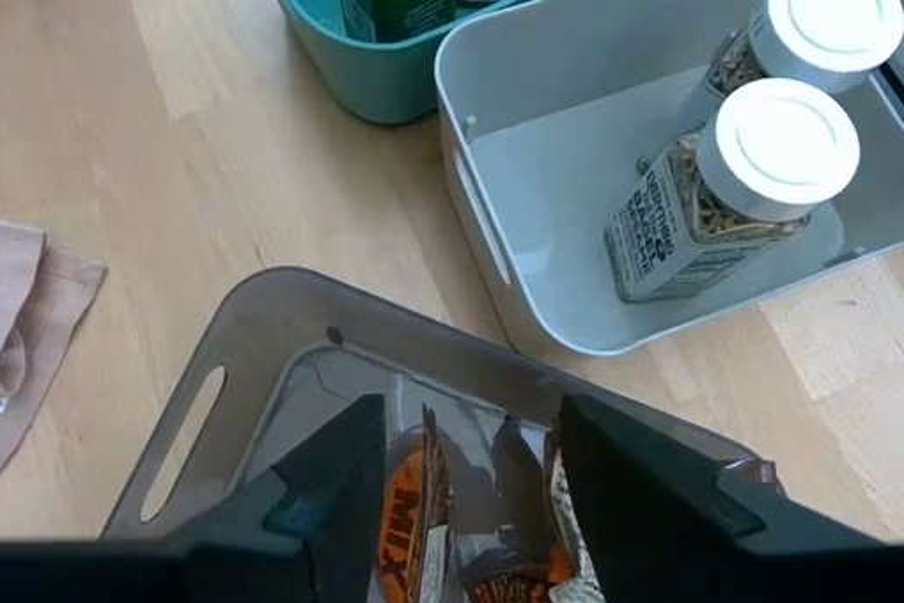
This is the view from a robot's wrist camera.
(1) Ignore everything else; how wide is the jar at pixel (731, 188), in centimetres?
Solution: ~5.0 cm.
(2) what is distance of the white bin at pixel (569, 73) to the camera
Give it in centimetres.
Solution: ~27.3 cm.
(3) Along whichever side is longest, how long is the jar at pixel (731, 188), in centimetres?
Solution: ~11.0 cm.
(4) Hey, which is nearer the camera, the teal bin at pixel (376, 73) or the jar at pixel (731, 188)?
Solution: The jar.
